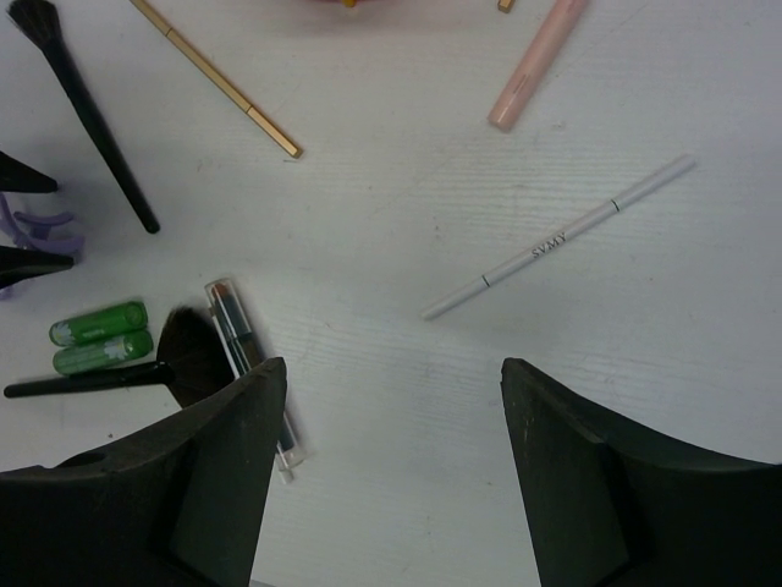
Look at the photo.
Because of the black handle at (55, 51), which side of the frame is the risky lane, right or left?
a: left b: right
a

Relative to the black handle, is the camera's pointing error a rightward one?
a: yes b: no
a

